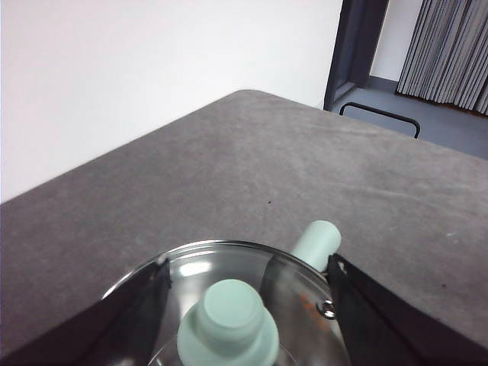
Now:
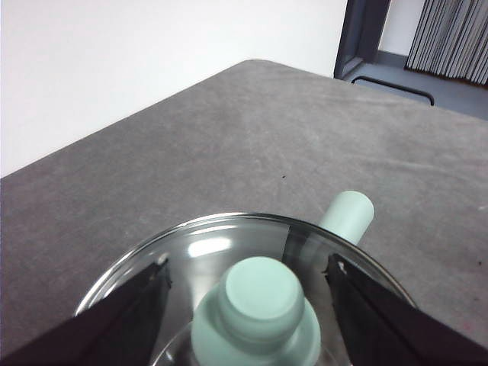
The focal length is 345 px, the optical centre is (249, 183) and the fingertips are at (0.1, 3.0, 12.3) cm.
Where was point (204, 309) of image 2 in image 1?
[188, 320]
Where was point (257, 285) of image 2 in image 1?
[228, 301]
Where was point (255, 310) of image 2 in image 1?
[225, 320]
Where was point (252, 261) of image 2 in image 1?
[225, 282]
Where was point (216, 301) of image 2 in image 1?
[196, 313]
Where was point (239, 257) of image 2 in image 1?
[218, 279]
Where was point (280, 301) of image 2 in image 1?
[244, 313]
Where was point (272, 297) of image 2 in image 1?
[239, 310]
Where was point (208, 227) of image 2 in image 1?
[196, 252]
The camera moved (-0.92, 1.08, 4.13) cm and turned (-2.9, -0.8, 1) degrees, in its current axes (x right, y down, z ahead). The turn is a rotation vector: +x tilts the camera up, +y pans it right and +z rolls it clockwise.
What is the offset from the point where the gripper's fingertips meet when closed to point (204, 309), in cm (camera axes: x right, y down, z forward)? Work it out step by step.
In image 1: (188, 320)
Lens distortion: small
Without the rotation = (188, 320) rotated by (2.9, 0.8, -1) degrees = (196, 301)
Parallax in x = 196 - 204 = -8 px, too small to triangulate
Depth ≈ 13.5 cm
Right of the camera = (x - centre x) · depth / focal length = (204 - 249) · 13.5 / 345 = -1.8 cm
Down from the camera = (y - centre y) · depth / focal length = (309 - 183) · 13.5 / 345 = 4.9 cm
Offset = (right, down, depth) - fingertips = (-1.8, 4.9, 13.5) - (0.1, 3.0, 12.3) = (-1.9, 1.9, 1.2) cm
Between the fingers? no
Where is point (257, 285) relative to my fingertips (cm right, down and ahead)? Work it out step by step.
In image 1: (228, 301)
Lens distortion: small
Without the rotation = (228, 301) rotated by (2.9, 0.8, -1) degrees = (235, 282)
Parallax in x = 235 - 257 = -22 px
Pixels from centre = 235 - 249 = -14 px
Depth = (focal length · move right - pixels from centre · move ahead) / parallax = (345 · (-0.92) - (-14) · 4.13) / (-22) = (-317.4 - (-57.82)) / (-22) = -259.58 / (-22) = 11.8 cm
Right of the camera = (x - centre x) · depth / focal length = (257 - 249) · 11.8 / 345 = 0.3 cm
Down from the camera = (y - centre y) · depth / focal length = (285 - 183) · 11.8 / 345 = 3.5 cm
Offset = (right, down, depth) - fingertips = (0.3, 3.5, 11.8) - (0.1, 3.0, 12.3) = (0.2, 0.5, -0.5) cm
Between the fingers? yes
